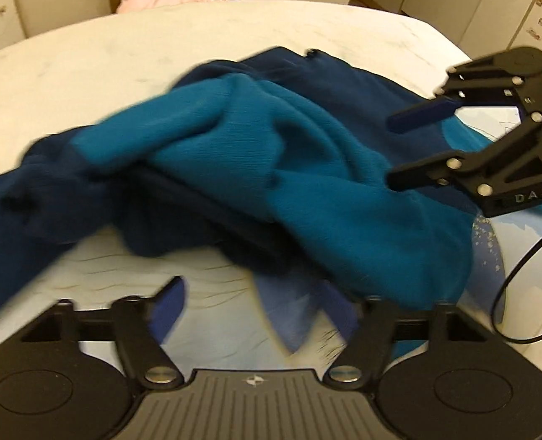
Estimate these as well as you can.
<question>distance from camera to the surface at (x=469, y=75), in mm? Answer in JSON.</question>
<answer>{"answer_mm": 137}</answer>
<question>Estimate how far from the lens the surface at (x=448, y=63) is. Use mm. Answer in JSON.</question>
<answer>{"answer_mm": 431}</answer>
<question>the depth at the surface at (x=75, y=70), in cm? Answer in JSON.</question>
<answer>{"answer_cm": 27.5}</answer>
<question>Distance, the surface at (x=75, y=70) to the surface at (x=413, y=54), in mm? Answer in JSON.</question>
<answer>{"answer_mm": 479}</answer>
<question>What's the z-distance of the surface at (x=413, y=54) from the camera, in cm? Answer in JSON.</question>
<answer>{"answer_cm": 41.1}</answer>
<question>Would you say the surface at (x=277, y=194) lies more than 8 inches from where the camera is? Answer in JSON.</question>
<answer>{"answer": false}</answer>
